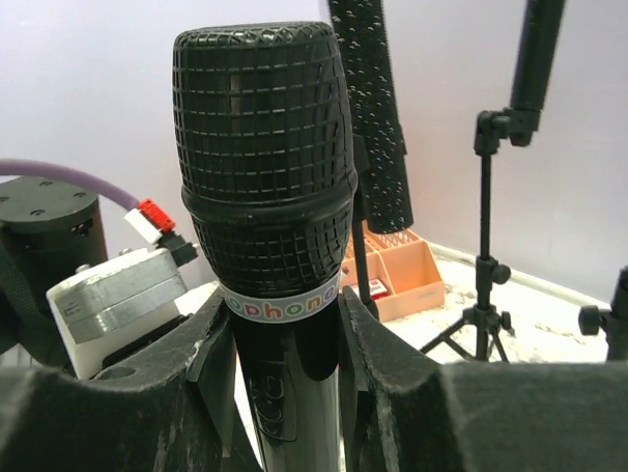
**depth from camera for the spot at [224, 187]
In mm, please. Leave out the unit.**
94

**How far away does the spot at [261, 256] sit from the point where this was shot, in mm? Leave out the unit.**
101

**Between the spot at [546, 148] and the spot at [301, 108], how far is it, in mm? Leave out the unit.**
614

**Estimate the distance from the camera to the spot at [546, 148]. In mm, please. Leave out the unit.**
591

